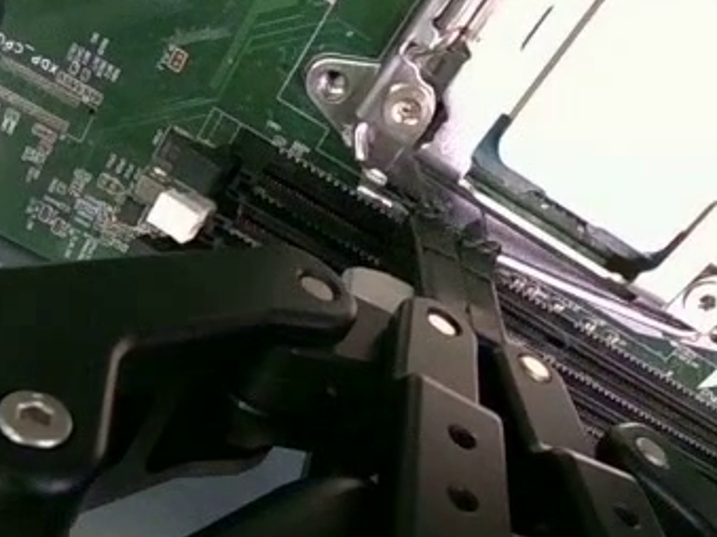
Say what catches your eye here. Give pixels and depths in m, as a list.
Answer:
- cpu cover (430,70): 0.142 m

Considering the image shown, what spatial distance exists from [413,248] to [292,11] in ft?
0.146

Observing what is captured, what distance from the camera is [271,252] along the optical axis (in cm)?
11.2

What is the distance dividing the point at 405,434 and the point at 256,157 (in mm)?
76

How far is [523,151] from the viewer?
0.476ft

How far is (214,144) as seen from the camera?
0.156 meters

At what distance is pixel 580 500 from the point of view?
0.091 m

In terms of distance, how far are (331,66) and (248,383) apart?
66mm

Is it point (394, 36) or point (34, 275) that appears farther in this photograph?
point (394, 36)

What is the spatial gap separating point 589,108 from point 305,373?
70 mm

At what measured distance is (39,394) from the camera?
0.074 meters

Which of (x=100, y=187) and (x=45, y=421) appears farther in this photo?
(x=100, y=187)

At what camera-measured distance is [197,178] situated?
0.142 meters

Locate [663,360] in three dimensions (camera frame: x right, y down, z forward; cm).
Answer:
(6.4, 1.9, 17.5)

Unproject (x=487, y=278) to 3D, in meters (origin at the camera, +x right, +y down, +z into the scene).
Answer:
(0.022, 0.002, 0.145)

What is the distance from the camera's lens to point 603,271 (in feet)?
0.523

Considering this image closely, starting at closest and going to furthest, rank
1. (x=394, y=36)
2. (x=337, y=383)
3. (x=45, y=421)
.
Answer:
1. (x=45, y=421)
2. (x=337, y=383)
3. (x=394, y=36)

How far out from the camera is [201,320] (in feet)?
0.306
